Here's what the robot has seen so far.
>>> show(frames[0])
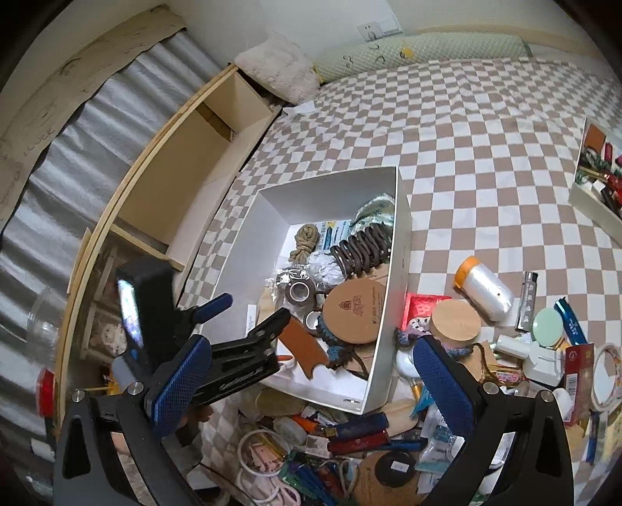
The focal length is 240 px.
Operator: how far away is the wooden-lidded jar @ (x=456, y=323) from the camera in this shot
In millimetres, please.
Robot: 239 millimetres.
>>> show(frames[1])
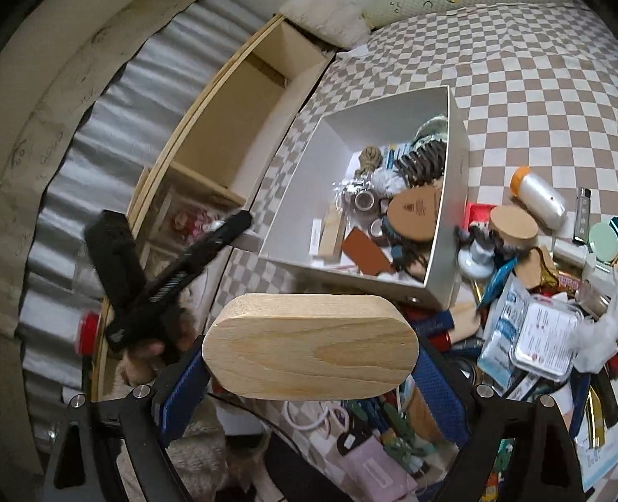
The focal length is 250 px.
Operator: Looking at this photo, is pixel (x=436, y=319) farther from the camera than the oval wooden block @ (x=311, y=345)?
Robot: Yes.
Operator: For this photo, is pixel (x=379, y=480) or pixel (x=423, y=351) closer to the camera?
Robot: Pixel (x=423, y=351).
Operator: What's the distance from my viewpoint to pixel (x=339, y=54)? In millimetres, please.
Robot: 739 millimetres.
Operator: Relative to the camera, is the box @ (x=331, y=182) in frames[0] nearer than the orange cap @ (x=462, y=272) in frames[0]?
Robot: No.
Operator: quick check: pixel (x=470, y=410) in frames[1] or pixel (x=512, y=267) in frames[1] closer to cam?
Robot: Pixel (x=470, y=410) in frames[1].
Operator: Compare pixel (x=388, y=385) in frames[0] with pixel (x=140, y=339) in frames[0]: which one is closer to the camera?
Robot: Pixel (x=140, y=339) in frames[0].
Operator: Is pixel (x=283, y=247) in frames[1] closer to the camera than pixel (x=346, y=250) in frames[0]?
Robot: No.
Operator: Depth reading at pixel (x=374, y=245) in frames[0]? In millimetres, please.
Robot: 344 millimetres.
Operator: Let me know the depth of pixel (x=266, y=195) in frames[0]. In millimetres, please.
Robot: 436 millimetres.
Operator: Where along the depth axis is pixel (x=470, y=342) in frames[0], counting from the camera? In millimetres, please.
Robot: 223 millimetres.
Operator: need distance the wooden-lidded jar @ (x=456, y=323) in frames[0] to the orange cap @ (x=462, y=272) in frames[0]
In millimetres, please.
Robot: 65 millimetres.
